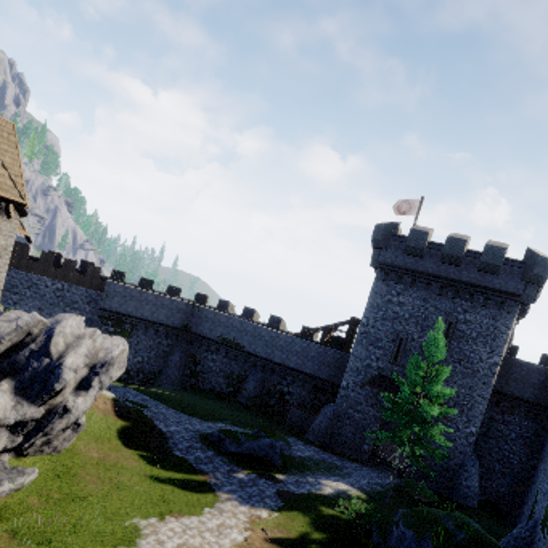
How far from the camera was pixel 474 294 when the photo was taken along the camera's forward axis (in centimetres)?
3552

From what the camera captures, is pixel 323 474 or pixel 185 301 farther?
pixel 185 301

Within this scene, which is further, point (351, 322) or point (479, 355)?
point (351, 322)

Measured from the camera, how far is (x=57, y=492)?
1737 centimetres

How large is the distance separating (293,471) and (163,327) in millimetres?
23002

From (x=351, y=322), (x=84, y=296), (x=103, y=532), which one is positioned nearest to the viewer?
(x=103, y=532)

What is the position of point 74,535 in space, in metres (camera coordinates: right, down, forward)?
(-6.42, 8.48, 15.47)

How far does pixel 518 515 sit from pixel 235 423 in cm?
2043

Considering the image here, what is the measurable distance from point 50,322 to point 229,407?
2293cm

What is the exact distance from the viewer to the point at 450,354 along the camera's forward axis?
3543 centimetres

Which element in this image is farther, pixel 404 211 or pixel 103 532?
pixel 404 211

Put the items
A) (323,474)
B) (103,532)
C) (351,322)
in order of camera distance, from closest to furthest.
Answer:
(103,532) → (323,474) → (351,322)

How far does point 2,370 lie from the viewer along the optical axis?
17.5 meters

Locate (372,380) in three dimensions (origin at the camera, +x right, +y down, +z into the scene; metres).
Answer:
(7.13, 7.90, 36.90)

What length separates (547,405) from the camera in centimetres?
3428

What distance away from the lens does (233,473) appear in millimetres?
25587

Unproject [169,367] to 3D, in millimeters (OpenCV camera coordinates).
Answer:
(-9758, 8920, 47030)

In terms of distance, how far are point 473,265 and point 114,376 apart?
2544 cm

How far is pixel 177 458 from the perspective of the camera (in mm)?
25202

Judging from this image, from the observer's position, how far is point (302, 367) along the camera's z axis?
1688 inches

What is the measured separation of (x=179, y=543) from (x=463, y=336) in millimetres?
24960

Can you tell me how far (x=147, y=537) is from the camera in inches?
667

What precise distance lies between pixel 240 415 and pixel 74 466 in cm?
1985
